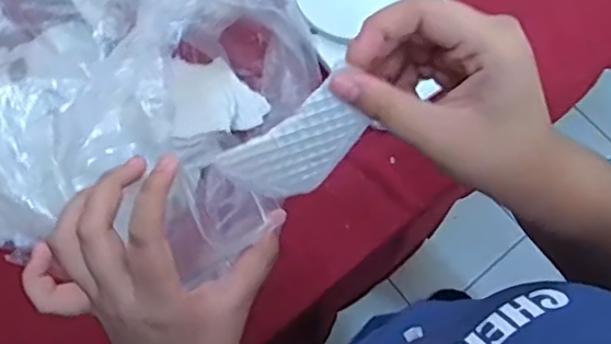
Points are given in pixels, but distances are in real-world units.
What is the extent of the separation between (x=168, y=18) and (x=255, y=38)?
0.479 ft

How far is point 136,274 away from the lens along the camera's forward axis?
11.70 inches

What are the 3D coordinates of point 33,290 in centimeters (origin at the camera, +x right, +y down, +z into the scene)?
(-14.4, 6.3, 33.8)

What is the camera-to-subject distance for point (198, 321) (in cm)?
32.1

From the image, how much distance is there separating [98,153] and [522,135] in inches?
11.19

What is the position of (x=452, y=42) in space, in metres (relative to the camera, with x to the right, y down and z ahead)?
(0.062, -0.055, 0.270)

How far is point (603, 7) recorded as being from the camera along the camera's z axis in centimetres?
63.5

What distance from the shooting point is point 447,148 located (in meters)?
0.282

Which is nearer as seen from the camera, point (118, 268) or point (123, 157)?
point (118, 268)

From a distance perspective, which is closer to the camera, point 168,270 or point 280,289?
point 168,270

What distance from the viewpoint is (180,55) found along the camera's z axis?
590 millimetres

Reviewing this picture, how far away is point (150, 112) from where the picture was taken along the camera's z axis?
435mm

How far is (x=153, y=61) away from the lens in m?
0.441

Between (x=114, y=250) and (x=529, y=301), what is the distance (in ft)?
0.667

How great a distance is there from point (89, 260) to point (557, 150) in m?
0.228

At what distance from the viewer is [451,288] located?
137.6 centimetres

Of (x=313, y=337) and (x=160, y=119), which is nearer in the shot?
(x=160, y=119)

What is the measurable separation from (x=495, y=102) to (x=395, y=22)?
54 mm

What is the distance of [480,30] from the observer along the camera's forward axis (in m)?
0.267

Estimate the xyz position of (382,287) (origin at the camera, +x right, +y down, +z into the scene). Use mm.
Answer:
(166, 248, 1376)

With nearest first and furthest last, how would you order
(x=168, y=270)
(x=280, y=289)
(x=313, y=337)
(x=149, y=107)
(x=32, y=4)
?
(x=168, y=270), (x=149, y=107), (x=280, y=289), (x=32, y=4), (x=313, y=337)

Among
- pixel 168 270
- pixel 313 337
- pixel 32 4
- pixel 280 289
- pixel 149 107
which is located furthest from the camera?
pixel 313 337

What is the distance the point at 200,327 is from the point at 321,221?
23.9cm
